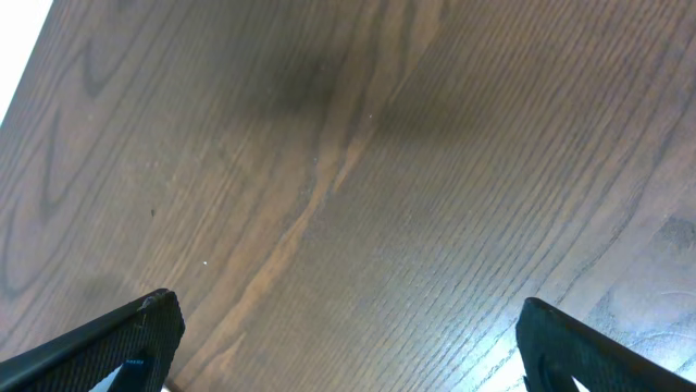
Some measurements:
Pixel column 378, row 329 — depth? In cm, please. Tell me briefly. 26 centimeters from the camera.
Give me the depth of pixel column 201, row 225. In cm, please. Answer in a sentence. Its depth is about 31 centimeters.
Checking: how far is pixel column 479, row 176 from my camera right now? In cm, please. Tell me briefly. About 24 centimeters.
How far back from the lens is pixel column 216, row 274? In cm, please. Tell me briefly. Depth: 30 centimeters.
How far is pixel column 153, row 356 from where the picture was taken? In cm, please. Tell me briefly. About 9 centimeters.
